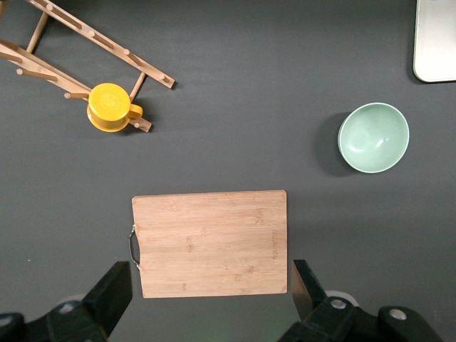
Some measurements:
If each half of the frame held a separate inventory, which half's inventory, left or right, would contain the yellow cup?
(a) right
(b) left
(b)
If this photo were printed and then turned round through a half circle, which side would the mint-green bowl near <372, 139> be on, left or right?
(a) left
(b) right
(a)
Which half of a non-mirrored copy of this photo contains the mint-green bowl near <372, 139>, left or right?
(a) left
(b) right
(b)
